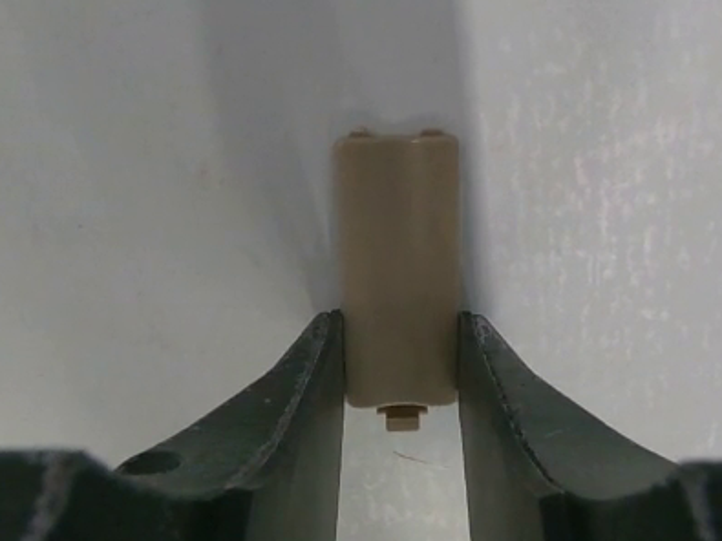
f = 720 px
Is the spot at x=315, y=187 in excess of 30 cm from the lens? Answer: no
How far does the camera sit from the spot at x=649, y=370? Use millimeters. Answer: Approximately 152 mm.
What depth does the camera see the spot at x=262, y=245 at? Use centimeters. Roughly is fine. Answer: 15 cm, roughly.
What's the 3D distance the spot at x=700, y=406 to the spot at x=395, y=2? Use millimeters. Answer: Around 109 mm.
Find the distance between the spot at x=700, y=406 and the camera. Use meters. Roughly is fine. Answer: 0.16 m.
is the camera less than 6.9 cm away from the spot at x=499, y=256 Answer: no
